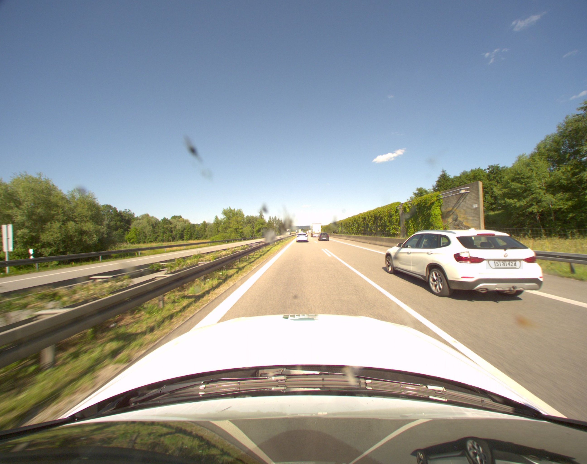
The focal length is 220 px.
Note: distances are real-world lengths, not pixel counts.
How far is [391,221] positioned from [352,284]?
68.5 ft

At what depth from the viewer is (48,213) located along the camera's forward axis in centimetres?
2659

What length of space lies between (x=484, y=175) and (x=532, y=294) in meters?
70.1

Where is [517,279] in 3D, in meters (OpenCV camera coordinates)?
(3.59, 0.78, 3.59)

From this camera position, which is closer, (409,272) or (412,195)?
(409,272)

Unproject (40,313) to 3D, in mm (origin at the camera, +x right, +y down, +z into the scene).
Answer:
(-2955, 936, 2527)

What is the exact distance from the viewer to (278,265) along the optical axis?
9863mm

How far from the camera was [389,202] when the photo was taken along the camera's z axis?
84.9 feet

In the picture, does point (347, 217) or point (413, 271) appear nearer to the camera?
point (413, 271)

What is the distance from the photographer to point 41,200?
2604cm

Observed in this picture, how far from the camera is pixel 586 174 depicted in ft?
80.0

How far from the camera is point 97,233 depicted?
29.8 metres

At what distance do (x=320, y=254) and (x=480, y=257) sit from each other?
10.9 m

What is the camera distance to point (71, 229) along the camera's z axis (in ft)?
87.5

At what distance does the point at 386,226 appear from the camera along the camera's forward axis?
89.7 feet

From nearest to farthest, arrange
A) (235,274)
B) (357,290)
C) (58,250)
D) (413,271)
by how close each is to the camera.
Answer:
(357,290)
(413,271)
(235,274)
(58,250)

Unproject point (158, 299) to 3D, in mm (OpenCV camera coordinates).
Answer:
(-2866, 1398, 4532)

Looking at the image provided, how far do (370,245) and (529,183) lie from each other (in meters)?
25.0

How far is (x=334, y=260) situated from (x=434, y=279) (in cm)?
644

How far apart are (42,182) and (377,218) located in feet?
152

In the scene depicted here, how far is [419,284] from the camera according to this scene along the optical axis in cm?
601

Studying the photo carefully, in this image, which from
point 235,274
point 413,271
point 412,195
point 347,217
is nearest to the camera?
point 413,271

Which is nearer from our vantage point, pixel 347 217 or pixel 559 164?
pixel 559 164
